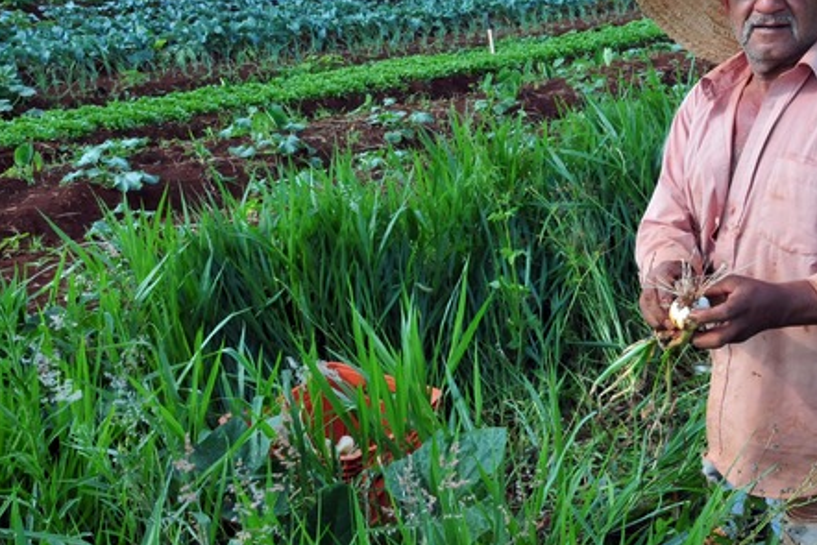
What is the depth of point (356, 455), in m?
1.969
